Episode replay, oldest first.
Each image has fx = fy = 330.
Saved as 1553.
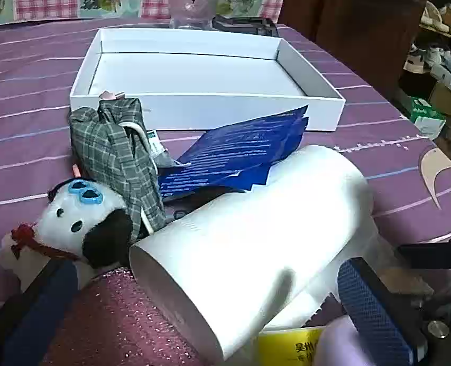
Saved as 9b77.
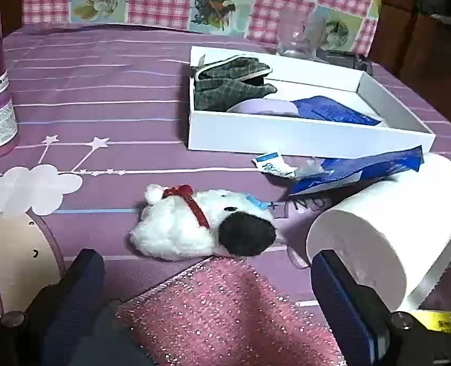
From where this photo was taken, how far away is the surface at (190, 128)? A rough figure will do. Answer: 11 in.
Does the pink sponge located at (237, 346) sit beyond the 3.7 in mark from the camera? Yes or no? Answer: yes
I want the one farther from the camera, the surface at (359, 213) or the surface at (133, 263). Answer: My answer is the surface at (133, 263).
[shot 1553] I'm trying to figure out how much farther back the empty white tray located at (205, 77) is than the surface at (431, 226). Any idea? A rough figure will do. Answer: Just about 5 in.
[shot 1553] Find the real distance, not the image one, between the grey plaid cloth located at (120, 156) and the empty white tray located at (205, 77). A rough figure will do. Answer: About 9 in.
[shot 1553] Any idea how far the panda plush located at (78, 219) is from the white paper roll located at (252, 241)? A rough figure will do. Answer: It's about 3 in.
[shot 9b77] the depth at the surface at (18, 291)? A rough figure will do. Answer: Somewhere near 6 in.
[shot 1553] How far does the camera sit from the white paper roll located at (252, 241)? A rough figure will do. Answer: I'd estimate 6 in.
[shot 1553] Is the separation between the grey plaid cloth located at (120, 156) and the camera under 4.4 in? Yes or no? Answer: no
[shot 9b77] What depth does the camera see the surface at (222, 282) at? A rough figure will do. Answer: It's 7 in away.
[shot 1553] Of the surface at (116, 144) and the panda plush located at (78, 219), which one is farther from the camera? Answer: That's the surface at (116, 144).
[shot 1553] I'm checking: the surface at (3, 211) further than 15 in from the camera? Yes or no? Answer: no
